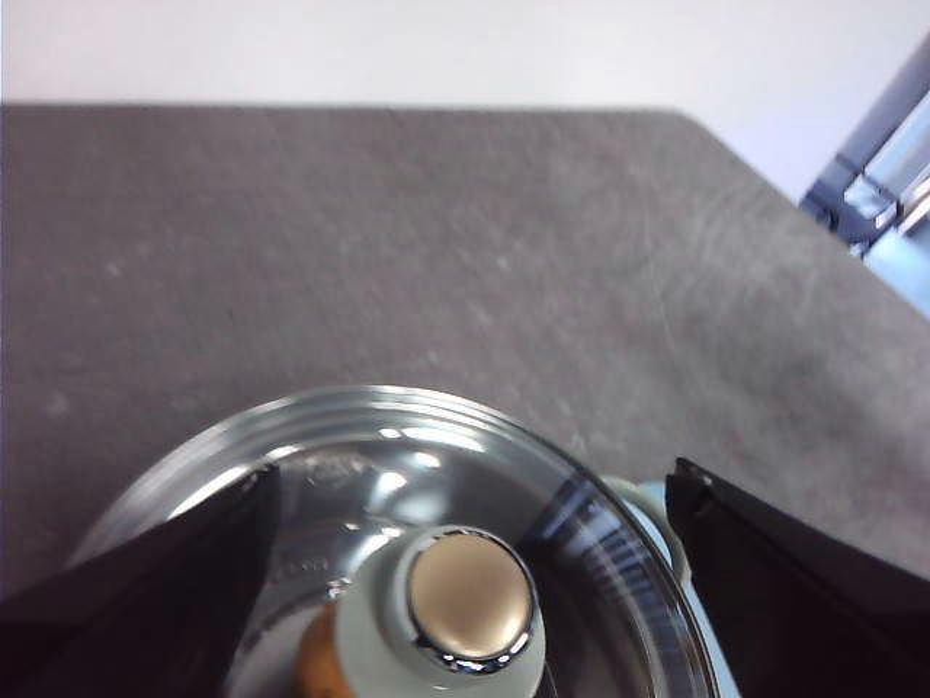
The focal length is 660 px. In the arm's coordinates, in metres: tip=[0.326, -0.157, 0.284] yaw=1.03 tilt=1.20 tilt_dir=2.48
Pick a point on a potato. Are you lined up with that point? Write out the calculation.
Potato: pixel (316, 659)
Where the gripper would land if lowered vertically: (375, 684)
Gap right in the picture ≈ -0.015 m
Gap up in the picture ≈ 0.038 m
Picture right, in the arm's axes = (cos(yaw), sin(yaw)) = (cos(1.03), sin(1.03)) = (0.515, 0.857)
Picture up, in the arm's axes = (-sin(yaw), cos(yaw)) = (-0.857, 0.515)
Move = gap right × picture right + gap up × picture up = -0.015 × (0.515, 0.857) + 0.038 × (-0.857, 0.515) = (-0.040, 0.007) m
New position = tip + move = (0.326, -0.157) + (-0.040, 0.007) = (0.286, -0.150) m
Distance to move = √((-0.040)² + 0.007²) = 0.041 m
Lined up (within 0.02 m)? 0.041 ≥ 0.02, so no
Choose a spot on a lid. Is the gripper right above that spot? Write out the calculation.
Lid: pixel (394, 482)
Where the gripper would land if lowered vertically: (375, 684)
Gap right in the picture ≈ 0.009 m
Gap up in the picture ≈ 0.120 m
Picture right, in the arm's axes = (cos(yaw), sin(yaw)) = (cos(1.03), sin(1.03)) = (0.515, 0.857)
Picture up, in the arm's axes = (-sin(yaw), cos(yaw)) = (-0.857, 0.515)
Move = gap right × picture right + gap up × picture up = 0.009 × (0.515, 0.857) + 0.120 × (-0.857, 0.515) = (-0.098, 0.070) m
New position = tip + move = (0.326, -0.157) + (-0.098, 0.070) = (0.228, -0.087) m
Distance to move = √((-0.098)² + 0.070²) = 0.120 m
Lined up (within 0.02 m)? 0.120 ≥ 0.02, so no
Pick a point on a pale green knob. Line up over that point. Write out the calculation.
Pale green knob: pixel (465, 602)
Where the gripper would land if lowered vertically: (375, 684)
Gap right in the picture ≈ 0.021 m
Gap up in the picture ≈ 0.017 m
Picture right, in the arm's axes = (cos(yaw), sin(yaw)) = (cos(1.03), sin(1.03)) = (0.515, 0.857)
Picture up, in the arm's axes = (-sin(yaw), cos(yaw)) = (-0.857, 0.515)
Move = gap right × picture right + gap up × picture up = 0.021 × (0.515, 0.857) + 0.017 × (-0.857, 0.515) = (-0.004, 0.027) m
New position = tip + move = (0.326, -0.157) + (-0.004, 0.027) = (0.322, -0.130) m
Distance to move = √((-0.004)² + 0.027²) = 0.027 m
Lined up before moving (within 0.02 m)? 0.027 ≥ 0.02, so no
